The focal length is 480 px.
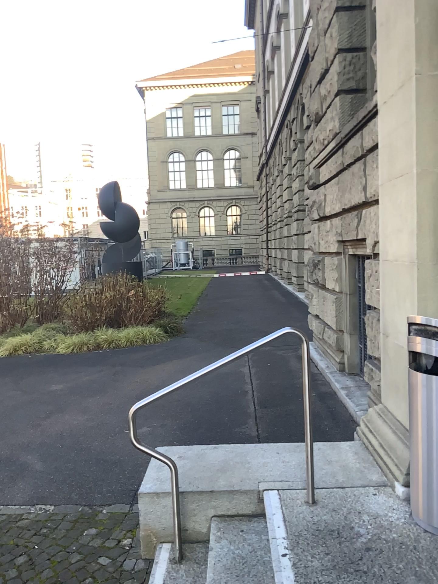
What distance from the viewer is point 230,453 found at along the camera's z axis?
320 cm

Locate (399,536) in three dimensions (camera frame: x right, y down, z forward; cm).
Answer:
(85, 118, 227)

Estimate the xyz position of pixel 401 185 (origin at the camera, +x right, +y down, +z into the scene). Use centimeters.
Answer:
(107, -59, 282)

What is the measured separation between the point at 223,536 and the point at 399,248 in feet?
6.28

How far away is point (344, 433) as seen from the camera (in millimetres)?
4531

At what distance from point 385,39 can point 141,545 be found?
354cm

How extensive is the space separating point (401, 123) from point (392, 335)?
1257 millimetres

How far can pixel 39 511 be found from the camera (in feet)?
11.2

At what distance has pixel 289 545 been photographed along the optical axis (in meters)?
2.30

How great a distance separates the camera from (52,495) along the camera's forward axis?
3.64 metres

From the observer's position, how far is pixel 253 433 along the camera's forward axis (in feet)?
15.2

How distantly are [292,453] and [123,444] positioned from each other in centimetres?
195

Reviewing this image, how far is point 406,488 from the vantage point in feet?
8.72

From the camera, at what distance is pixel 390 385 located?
304 centimetres

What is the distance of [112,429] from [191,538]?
2.31m

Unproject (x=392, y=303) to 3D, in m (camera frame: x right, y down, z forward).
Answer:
(1.08, 0.11, 3.01)

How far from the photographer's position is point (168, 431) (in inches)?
193
